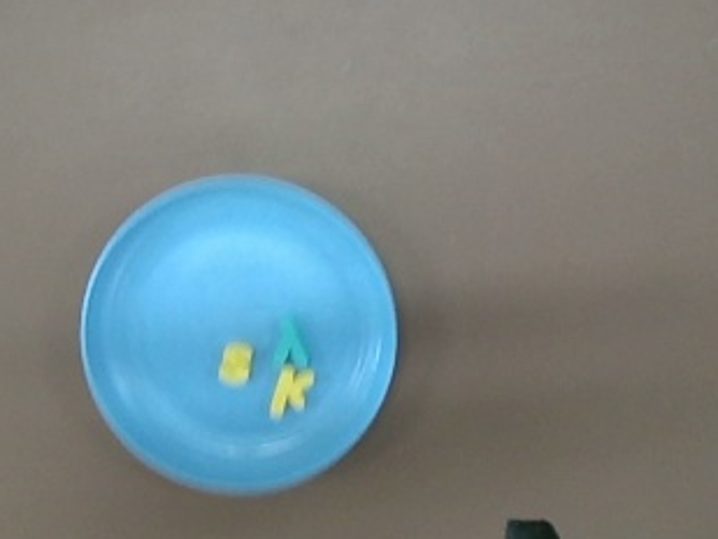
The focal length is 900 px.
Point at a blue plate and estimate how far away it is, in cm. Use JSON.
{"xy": [233, 259], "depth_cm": 57.7}
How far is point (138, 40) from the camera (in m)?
0.578
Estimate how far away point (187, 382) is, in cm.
57.9
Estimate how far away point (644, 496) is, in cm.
57.9
